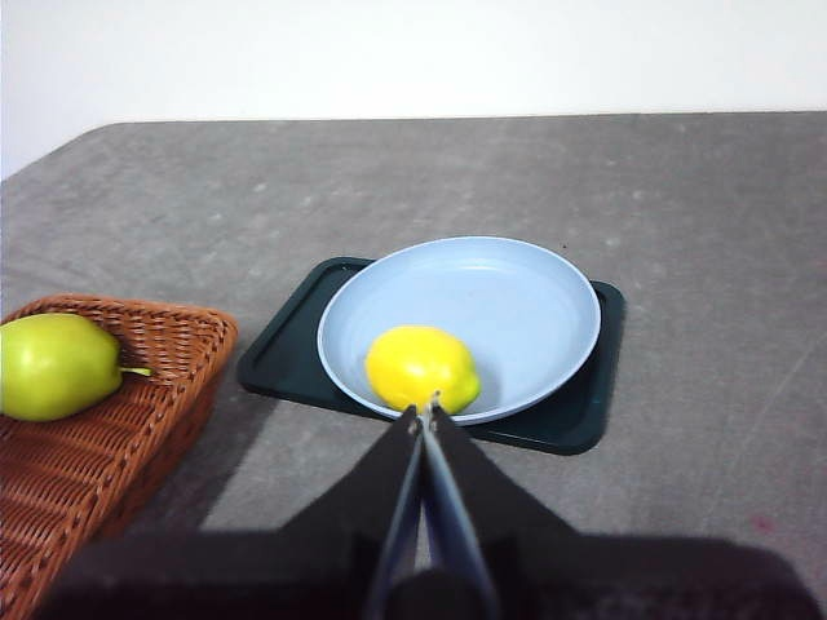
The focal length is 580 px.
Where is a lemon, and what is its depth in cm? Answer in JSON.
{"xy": [415, 362], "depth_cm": 34.5}
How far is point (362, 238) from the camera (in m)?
0.573
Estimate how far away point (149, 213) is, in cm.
68.0
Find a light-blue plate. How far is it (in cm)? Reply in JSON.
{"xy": [507, 296], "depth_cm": 45.0}
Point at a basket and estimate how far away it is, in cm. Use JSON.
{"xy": [79, 474], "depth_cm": 37.6}
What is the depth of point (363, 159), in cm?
71.4
